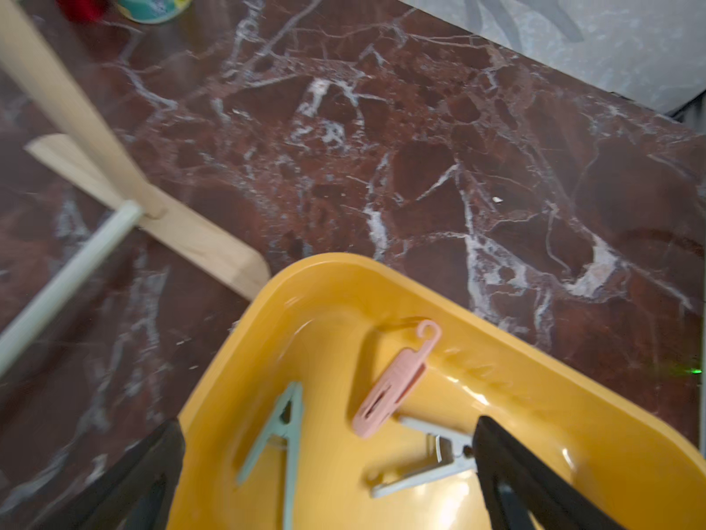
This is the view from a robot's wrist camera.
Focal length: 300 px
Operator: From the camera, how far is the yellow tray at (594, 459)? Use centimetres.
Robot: 19.3
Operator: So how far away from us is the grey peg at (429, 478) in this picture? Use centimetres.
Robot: 17.7
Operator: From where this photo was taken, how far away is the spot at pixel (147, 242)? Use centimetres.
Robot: 21.5
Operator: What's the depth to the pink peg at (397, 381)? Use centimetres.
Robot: 17.9
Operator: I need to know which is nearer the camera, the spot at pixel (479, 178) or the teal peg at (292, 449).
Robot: teal peg at (292, 449)
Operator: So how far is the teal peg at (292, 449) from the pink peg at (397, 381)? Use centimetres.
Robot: 7.4
